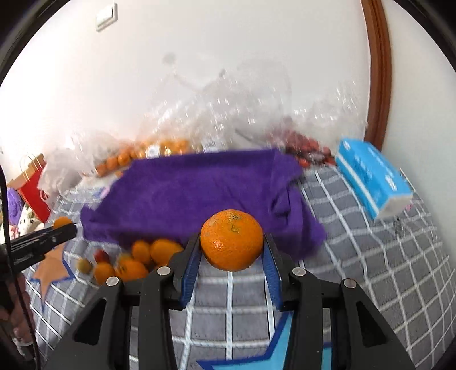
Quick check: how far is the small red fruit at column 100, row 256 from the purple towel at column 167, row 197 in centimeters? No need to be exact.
16 cm

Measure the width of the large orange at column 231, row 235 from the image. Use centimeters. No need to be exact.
4 cm

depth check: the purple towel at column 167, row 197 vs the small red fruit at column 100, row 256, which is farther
The purple towel

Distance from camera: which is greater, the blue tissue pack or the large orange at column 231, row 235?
The blue tissue pack

